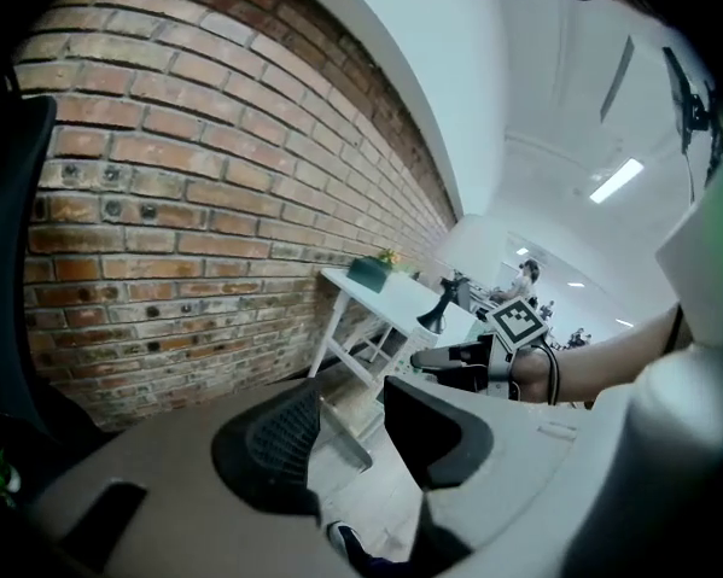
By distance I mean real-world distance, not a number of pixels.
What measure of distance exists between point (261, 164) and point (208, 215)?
17.0cm

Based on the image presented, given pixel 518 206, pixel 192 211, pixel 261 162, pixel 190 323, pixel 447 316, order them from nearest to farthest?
pixel 192 211
pixel 261 162
pixel 190 323
pixel 447 316
pixel 518 206

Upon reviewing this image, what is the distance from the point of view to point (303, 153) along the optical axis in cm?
40.6

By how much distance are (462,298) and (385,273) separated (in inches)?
55.92

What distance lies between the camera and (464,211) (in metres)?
1.409

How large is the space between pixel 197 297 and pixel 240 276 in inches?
5.14

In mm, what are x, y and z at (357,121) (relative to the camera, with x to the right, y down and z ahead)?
(-7, -527, 454)

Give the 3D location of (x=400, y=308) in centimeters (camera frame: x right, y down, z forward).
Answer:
(13.6, 6.8, 63.6)

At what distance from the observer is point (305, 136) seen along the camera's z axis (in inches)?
15.02

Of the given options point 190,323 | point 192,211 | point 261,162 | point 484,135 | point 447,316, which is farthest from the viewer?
point 484,135

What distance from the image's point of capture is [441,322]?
574 millimetres

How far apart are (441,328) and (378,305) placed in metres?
0.222

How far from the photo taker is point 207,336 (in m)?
0.444

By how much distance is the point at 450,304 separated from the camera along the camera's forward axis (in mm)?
1045

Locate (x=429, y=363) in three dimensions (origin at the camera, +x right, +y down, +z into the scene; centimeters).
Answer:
(9.7, 10.7, 24.5)

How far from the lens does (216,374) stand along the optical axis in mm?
532

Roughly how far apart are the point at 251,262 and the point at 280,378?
27.44 inches

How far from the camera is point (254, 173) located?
0.345m

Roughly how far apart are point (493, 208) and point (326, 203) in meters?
3.877

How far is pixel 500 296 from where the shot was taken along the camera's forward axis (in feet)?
7.608

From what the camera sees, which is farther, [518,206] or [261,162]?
[518,206]

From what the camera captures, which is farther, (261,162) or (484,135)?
(484,135)

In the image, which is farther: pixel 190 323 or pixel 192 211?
pixel 190 323
